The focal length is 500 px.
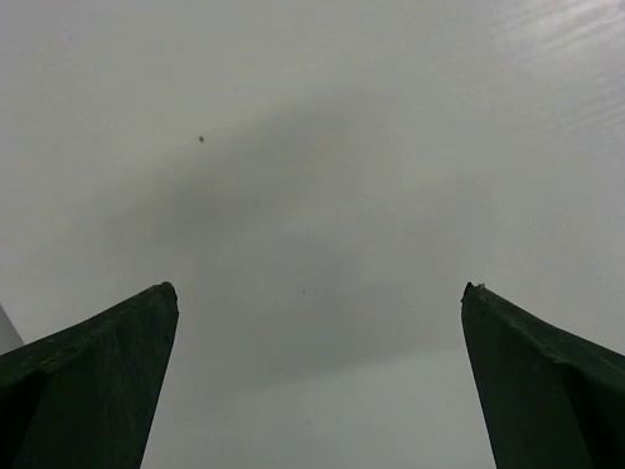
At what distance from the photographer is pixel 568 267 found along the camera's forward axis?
9.09 inches

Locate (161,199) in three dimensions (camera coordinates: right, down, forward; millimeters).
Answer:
(-83, -19, 278)

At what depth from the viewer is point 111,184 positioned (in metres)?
0.284

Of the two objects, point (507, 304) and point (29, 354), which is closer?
point (29, 354)

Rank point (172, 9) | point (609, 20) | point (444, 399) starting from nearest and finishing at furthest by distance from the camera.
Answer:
point (609, 20) < point (172, 9) < point (444, 399)

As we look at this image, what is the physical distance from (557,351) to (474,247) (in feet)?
0.513

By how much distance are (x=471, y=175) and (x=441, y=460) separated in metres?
0.168

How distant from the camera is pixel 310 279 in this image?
0.269 meters

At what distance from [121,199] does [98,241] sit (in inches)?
1.28

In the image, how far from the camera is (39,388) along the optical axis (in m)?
0.084

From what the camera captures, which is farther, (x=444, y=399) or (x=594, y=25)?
(x=444, y=399)

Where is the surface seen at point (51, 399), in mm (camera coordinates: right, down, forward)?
(-45, 29, 88)

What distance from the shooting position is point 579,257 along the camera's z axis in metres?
0.228

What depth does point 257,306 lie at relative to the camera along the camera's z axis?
0.929ft

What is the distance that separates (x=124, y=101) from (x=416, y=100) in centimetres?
15.3

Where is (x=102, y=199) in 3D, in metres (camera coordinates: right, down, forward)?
(-0.120, -0.020, 0.288)

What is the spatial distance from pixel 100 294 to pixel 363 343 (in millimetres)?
165

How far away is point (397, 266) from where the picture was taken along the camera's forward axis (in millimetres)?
254

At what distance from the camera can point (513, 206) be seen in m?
0.229

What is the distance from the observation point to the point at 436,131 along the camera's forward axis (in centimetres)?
22.9

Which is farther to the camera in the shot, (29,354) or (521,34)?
(521,34)

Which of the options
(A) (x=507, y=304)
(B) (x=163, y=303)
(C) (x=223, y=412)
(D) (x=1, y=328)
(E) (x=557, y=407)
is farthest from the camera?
(D) (x=1, y=328)

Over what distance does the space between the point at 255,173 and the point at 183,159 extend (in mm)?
41
